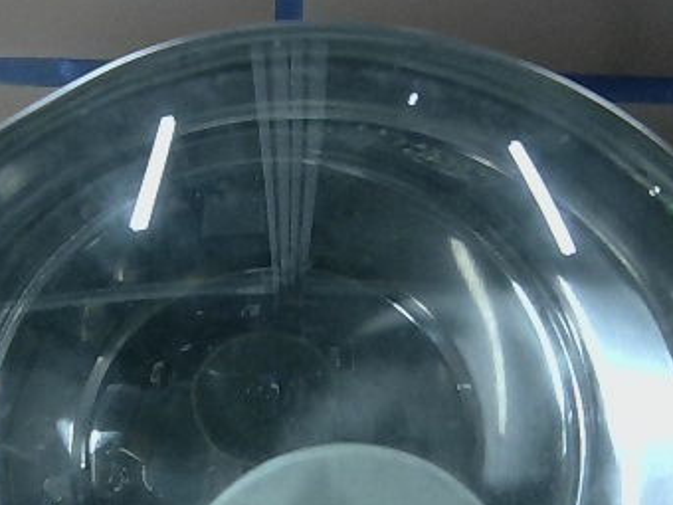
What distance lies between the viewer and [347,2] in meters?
0.332

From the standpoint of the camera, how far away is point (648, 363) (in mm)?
236

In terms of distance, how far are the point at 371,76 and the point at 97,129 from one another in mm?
63

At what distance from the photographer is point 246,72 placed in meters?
0.208

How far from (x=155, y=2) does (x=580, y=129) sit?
0.172m

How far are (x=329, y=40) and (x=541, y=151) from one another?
0.184ft

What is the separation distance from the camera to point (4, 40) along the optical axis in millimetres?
316

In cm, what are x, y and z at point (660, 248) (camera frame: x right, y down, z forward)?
(7.5, -0.1, 22.3)

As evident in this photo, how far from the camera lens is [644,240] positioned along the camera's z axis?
224 millimetres

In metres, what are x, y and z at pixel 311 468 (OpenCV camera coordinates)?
(-0.005, 0.041, 0.174)

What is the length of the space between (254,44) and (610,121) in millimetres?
81

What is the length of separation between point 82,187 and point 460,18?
17.5cm

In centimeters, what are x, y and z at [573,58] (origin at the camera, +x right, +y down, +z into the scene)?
(8.5, -7.0, 34.5)

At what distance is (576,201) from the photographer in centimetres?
22.5

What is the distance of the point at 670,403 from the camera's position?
0.235 m

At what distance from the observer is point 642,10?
1.139 ft

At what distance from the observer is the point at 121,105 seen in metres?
0.203
